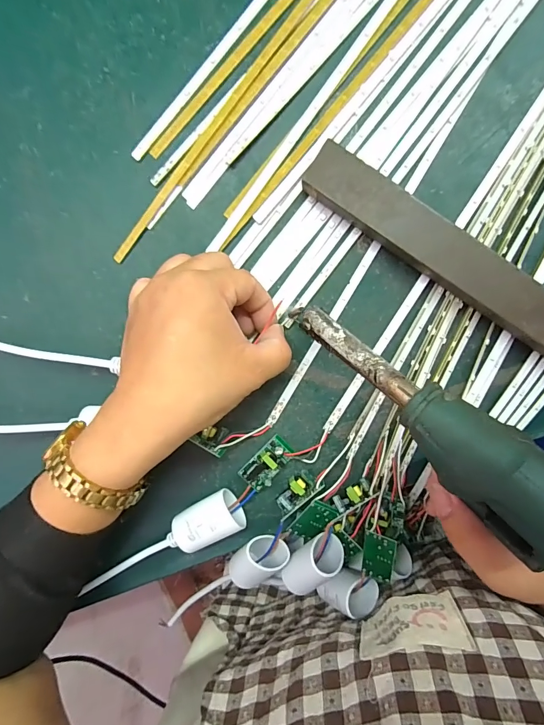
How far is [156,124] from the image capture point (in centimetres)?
25.7

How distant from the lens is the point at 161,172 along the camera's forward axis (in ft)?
0.85

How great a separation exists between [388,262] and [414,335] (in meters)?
0.05

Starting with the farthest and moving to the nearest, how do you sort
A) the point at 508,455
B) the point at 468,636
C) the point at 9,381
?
the point at 9,381, the point at 468,636, the point at 508,455

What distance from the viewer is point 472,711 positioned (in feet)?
0.49

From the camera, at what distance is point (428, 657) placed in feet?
0.56

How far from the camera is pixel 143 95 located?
259 mm

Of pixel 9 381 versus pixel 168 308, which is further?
pixel 9 381

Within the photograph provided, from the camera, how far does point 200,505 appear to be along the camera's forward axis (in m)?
0.24

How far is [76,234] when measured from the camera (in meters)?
0.27

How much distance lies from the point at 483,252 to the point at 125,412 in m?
0.22

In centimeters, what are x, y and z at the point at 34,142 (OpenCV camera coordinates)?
(-15.0, -13.8, 26.8)

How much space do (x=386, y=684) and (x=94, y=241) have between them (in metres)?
0.31

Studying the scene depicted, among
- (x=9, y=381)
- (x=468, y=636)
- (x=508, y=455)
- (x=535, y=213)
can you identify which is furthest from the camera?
(x=9, y=381)

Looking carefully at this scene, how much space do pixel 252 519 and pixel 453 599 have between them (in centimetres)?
13.8

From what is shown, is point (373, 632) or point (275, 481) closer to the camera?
point (373, 632)

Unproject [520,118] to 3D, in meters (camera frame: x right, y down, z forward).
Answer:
(0.156, -0.150, 0.239)

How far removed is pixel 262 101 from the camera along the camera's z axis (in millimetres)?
251

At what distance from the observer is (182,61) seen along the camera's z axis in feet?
0.84

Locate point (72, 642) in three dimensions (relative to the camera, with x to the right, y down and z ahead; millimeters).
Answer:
(-388, 551, 707)

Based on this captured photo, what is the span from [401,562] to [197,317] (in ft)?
0.77

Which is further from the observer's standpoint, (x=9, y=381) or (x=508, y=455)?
(x=9, y=381)

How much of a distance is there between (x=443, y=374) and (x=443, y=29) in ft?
0.68
